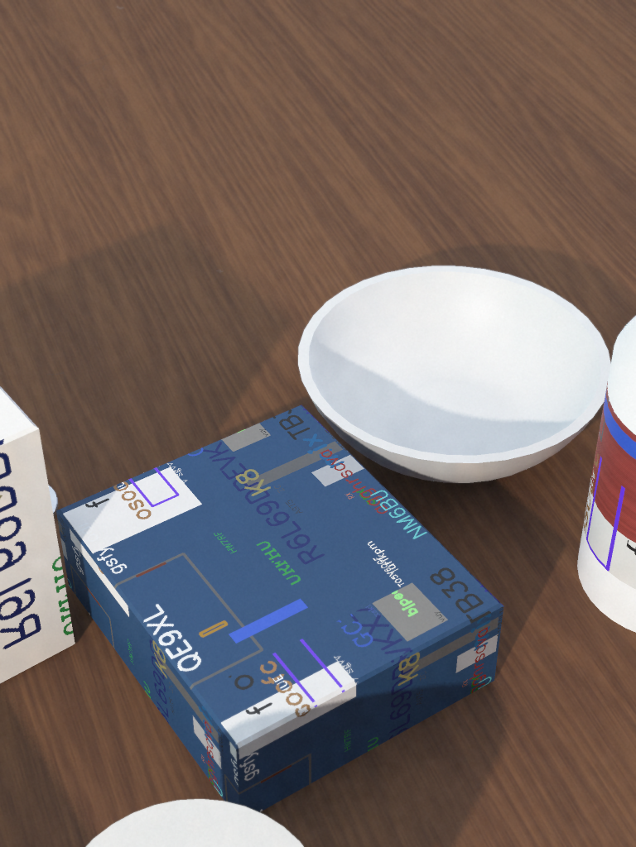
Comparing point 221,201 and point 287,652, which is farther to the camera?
point 221,201

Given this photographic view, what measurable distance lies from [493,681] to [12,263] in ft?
0.749

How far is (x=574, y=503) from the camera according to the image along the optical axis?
1.335ft

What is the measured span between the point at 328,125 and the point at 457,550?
225 mm

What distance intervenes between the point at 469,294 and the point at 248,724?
0.176 metres

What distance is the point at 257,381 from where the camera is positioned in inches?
17.56

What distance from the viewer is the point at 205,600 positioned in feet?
1.121

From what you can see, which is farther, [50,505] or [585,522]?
[585,522]

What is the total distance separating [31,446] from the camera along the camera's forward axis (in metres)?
0.322

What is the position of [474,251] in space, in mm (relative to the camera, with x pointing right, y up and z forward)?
(53, 58, 498)

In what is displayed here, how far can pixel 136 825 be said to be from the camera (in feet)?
0.880

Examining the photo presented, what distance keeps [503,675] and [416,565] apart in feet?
0.124

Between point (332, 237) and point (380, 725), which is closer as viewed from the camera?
point (380, 725)

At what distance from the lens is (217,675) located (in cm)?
32.5

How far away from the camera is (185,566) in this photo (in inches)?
13.77

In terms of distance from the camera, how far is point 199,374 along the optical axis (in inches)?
17.66

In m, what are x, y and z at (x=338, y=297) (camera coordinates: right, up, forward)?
(0.006, 0.037, 0.434)
